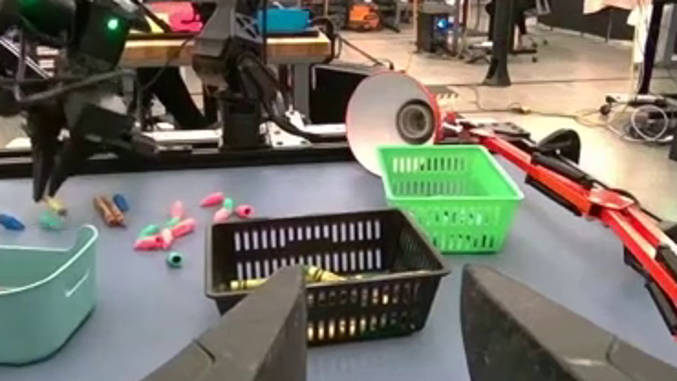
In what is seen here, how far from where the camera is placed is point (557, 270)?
49.3 cm

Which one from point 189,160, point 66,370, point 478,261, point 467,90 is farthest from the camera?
point 467,90

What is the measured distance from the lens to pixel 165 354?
0.382 meters

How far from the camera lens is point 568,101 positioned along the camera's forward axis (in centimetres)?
401.1

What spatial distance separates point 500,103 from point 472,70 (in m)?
0.723

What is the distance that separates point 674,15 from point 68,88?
399.0 cm

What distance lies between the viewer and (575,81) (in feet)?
14.420

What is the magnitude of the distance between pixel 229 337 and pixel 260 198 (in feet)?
1.900

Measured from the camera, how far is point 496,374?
0.287 feet

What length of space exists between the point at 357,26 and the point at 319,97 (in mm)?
2424

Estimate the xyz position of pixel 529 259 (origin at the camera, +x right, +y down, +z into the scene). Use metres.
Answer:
(0.163, 0.059, 0.511)

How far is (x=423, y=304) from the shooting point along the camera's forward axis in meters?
0.393

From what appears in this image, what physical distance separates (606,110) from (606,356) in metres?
4.263

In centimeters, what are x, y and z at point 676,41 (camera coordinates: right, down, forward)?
(224.5, -99.1, 400.8)

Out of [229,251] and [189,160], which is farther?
[189,160]

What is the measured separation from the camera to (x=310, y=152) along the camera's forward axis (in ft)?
2.538

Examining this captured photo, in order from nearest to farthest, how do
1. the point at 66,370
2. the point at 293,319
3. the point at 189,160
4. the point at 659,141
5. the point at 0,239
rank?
1. the point at 293,319
2. the point at 66,370
3. the point at 0,239
4. the point at 189,160
5. the point at 659,141

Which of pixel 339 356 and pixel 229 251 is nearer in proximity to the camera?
pixel 339 356

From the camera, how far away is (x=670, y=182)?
313.6 cm

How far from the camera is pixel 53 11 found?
53.0 cm

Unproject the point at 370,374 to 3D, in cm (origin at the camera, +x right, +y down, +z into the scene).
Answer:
(2.0, 11.4, 36.6)

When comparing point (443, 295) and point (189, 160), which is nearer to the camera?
point (443, 295)

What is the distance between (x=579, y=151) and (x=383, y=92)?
281 mm
